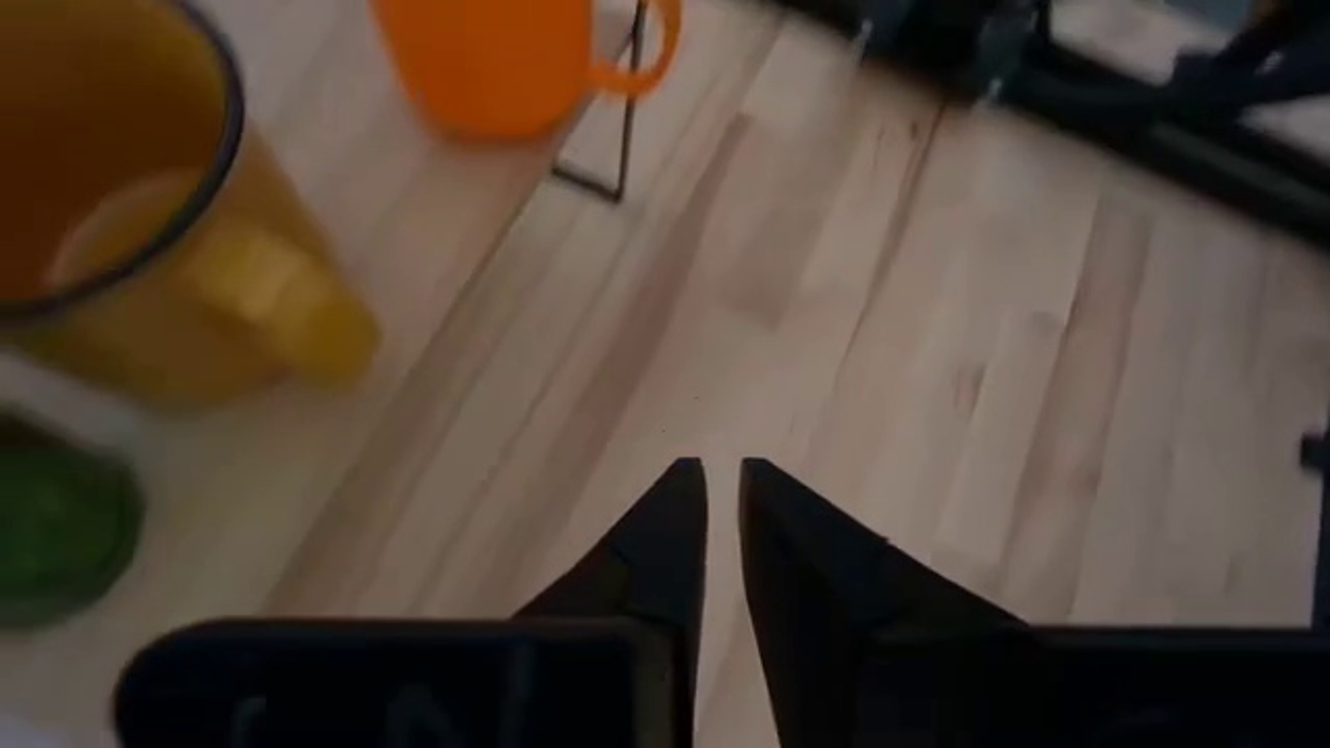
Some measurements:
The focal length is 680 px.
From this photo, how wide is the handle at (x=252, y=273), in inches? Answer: 1.1 inches
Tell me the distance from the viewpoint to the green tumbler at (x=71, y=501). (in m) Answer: 0.196 metres
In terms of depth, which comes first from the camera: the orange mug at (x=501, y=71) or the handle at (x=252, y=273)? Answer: the handle
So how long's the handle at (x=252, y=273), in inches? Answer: 2.2 inches
